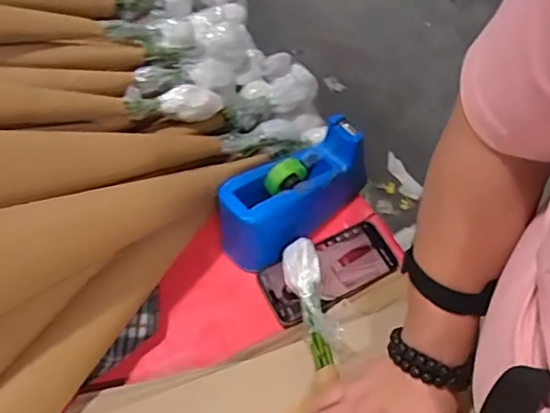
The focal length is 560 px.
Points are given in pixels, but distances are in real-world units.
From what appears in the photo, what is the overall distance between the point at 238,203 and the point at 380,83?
60.24 inches

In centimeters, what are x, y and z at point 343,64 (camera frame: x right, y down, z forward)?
(25.7, -52.6, 207.0)

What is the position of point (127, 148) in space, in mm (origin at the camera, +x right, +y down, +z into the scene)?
(-152, -61, 610)

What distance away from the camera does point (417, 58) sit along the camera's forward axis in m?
2.121

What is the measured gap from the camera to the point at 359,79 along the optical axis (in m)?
2.031

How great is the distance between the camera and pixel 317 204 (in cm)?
70.5

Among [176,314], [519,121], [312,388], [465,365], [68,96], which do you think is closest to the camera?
[519,121]

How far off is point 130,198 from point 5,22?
248mm

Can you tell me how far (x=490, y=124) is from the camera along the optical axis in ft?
1.185

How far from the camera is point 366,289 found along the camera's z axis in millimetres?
654

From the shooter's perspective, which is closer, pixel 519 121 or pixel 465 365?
pixel 519 121

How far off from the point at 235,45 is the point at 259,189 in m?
0.238

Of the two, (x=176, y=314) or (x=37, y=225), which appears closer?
(x=37, y=225)

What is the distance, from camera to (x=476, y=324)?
1.528 ft

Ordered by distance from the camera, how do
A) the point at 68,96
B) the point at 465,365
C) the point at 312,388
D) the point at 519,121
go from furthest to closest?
the point at 68,96 > the point at 312,388 > the point at 465,365 > the point at 519,121

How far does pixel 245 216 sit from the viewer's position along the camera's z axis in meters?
0.622

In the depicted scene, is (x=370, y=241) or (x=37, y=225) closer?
(x=37, y=225)

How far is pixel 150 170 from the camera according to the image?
24.63 inches

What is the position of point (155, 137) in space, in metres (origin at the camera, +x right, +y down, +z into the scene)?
(-0.131, -0.077, 0.642)

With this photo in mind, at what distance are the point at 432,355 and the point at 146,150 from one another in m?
0.361

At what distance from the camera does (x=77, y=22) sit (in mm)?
684

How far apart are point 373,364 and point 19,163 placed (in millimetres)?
373

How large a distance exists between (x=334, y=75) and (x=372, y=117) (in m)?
0.237
